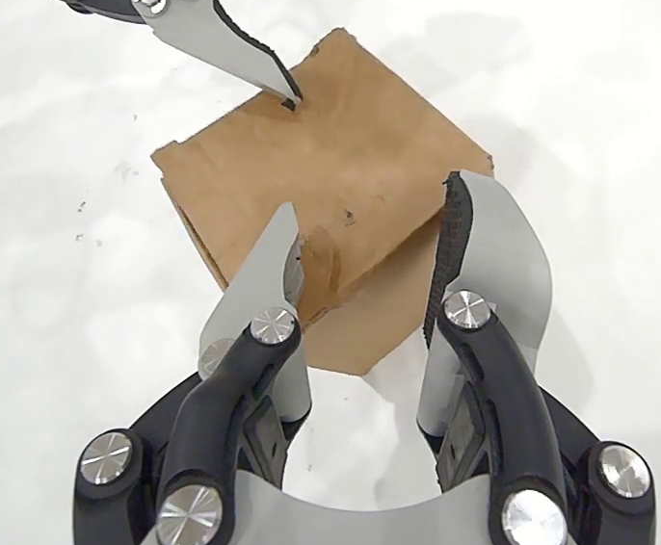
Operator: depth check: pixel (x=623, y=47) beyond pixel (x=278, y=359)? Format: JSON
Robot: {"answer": true}
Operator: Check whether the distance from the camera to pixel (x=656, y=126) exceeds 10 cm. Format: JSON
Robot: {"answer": true}
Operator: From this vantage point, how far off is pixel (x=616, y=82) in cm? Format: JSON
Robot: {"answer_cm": 19.0}
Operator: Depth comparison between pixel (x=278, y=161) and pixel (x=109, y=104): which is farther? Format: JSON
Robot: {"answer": "pixel (x=109, y=104)"}
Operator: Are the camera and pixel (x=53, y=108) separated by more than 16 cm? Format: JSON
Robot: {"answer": true}
